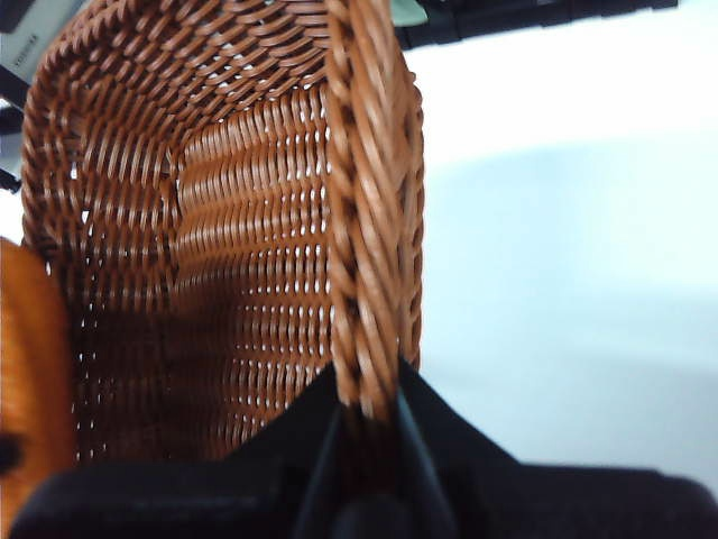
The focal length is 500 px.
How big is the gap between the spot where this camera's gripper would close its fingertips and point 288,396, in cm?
7.7

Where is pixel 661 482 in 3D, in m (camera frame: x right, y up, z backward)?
(0.033, -0.024, -0.058)

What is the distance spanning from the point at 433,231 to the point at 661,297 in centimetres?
15.4

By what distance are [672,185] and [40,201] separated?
34.4 centimetres

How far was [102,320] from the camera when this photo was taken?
240 mm

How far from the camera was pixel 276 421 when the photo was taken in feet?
0.304

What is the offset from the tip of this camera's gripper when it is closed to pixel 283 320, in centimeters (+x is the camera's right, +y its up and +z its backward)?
(-3.4, 0.4, -7.3)

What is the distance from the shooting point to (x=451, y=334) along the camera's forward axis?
33.7cm

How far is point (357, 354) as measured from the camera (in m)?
0.107

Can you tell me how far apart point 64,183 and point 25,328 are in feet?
0.237

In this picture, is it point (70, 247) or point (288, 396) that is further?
point (70, 247)

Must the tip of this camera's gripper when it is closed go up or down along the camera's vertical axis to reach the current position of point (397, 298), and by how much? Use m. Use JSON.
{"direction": "up", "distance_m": 0.019}

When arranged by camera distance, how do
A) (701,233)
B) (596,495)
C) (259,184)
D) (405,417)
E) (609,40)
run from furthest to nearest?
(609,40), (701,233), (259,184), (405,417), (596,495)

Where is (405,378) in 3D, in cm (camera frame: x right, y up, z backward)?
(0.8, -2.5, -11.3)

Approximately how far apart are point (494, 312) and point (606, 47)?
223mm

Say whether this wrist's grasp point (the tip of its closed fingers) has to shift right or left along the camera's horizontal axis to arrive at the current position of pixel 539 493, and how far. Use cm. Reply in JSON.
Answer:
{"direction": "right", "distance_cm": 1.9}

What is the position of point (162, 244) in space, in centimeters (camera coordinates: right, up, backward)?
(-10.4, 1.2, -25.6)

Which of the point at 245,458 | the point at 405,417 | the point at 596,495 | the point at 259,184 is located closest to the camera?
the point at 596,495

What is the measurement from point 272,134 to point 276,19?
0.048 m

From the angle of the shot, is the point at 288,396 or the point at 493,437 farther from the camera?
the point at 493,437

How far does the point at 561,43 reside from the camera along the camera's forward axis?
403mm

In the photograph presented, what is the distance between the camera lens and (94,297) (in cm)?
23.9

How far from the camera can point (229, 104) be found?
235 mm

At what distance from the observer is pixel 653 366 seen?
0.903ft

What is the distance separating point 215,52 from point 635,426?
0.893 ft

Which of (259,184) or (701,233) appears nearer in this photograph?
(259,184)

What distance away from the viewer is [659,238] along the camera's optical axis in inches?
11.90
